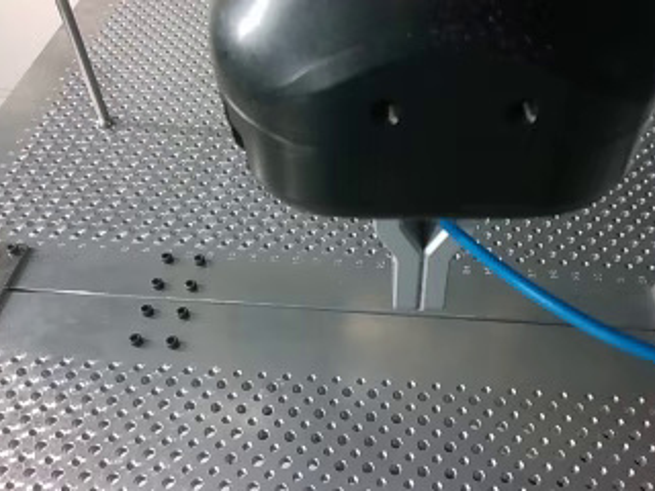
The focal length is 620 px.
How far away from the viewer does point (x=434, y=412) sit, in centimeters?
47.8 centimeters
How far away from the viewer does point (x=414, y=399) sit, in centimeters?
48.1 centimeters
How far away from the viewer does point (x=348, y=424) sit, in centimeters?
47.0 centimeters
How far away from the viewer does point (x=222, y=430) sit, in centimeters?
47.2 centimeters
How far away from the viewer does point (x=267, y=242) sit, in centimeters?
60.0 centimeters
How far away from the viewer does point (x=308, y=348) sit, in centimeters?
51.7 centimeters
